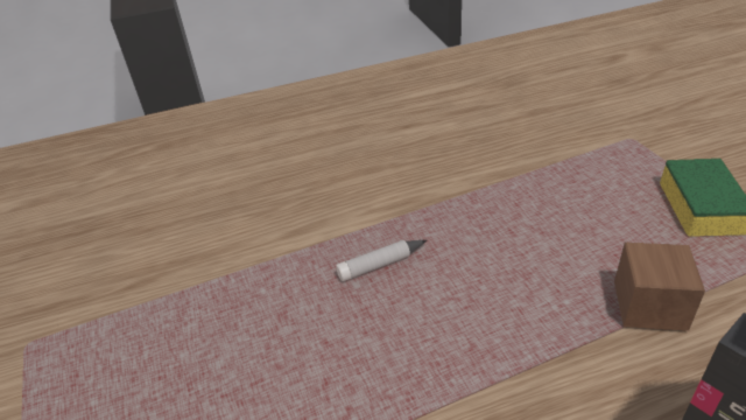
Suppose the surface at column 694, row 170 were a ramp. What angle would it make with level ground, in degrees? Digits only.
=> 0
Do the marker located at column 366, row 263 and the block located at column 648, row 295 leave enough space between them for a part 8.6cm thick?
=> Yes
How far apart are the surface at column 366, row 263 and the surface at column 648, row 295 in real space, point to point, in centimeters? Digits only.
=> 24.8
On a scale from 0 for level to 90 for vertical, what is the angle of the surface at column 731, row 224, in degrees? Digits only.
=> 89
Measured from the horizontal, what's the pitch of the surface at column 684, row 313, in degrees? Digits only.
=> 90
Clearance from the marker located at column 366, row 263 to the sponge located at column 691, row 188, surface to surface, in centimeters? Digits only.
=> 25.6
